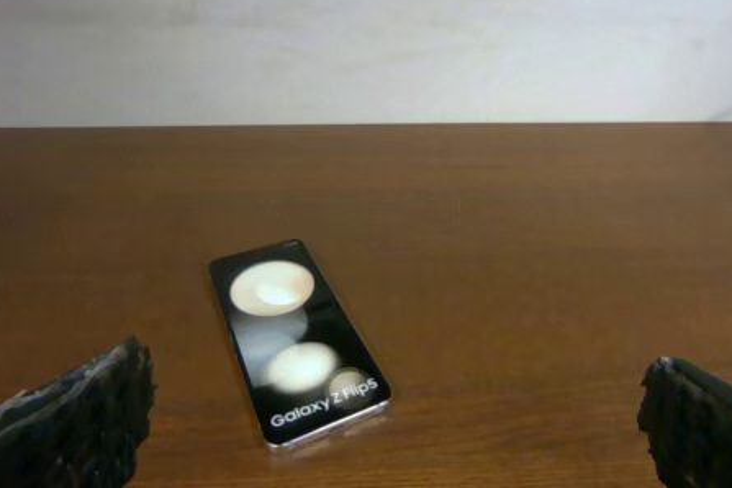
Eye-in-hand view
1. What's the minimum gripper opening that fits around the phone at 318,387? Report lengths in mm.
Approximately 69 millimetres.
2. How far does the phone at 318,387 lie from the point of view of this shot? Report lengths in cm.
Approximately 29.2 centimetres.
